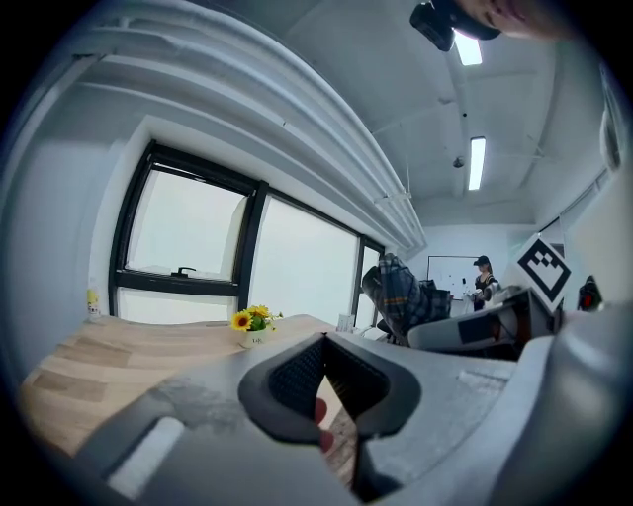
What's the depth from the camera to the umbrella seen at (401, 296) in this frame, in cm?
~14.6 centimetres

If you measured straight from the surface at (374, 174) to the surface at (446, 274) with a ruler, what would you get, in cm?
~258.9 centimetres

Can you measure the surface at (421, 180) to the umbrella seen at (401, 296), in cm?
~351.8 centimetres

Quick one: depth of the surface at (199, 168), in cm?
~79.0 centimetres

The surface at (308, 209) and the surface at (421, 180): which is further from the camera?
the surface at (421, 180)

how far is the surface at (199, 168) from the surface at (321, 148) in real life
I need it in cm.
~88.0 centimetres

